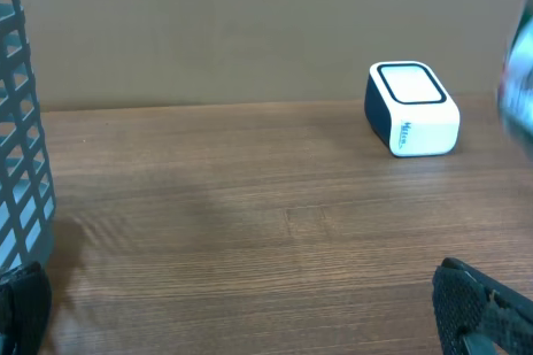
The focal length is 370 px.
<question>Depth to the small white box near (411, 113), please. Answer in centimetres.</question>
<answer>44.9 cm</answer>
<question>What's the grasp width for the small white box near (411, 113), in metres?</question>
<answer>0.120 m</answer>
